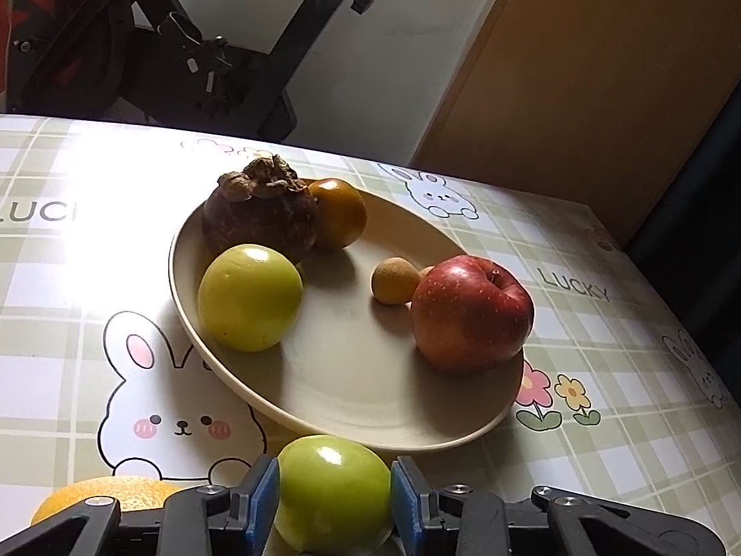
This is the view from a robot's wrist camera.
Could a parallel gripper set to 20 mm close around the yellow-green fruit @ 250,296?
No
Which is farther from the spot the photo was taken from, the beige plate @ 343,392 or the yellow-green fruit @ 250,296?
The beige plate
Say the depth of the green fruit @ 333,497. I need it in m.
0.148 m
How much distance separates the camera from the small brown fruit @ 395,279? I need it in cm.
28.0 cm
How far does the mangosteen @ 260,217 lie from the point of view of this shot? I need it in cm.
23.4 cm
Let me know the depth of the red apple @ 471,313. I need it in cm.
23.0 cm
